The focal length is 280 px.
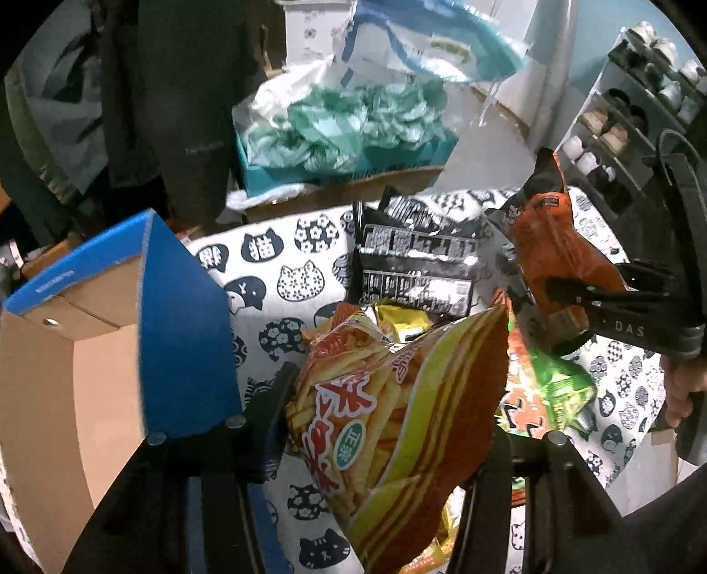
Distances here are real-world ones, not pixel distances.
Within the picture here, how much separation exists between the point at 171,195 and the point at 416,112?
325 millimetres

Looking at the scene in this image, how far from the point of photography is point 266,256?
239 millimetres

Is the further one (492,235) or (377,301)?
(492,235)

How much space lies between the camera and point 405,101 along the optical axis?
29.7cm

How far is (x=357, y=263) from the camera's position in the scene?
218mm

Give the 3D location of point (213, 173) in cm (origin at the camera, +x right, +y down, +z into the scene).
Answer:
(-16.5, -13.5, 28.0)

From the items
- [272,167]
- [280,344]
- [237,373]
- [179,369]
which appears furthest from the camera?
[272,167]

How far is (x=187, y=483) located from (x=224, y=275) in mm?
191

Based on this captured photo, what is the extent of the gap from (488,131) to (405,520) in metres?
1.495

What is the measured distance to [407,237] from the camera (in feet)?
0.666

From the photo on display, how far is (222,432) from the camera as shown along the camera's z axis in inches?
2.72

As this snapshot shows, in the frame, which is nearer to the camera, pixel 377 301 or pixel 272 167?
pixel 377 301

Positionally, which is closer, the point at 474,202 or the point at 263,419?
the point at 263,419

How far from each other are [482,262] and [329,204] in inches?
9.20

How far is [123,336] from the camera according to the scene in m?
0.193

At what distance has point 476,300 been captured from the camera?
0.260 m

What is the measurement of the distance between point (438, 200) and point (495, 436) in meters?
0.264

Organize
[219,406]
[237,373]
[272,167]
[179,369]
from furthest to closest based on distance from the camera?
[272,167]
[237,373]
[219,406]
[179,369]

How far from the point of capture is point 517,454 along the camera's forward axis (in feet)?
0.202

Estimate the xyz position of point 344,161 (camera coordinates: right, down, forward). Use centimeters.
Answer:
(-1.0, -13.7, 28.4)

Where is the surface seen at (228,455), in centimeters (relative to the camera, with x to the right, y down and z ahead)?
(-3.4, 4.5, 6.0)

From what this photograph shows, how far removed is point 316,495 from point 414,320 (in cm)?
15.7

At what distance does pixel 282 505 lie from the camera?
0.494 feet
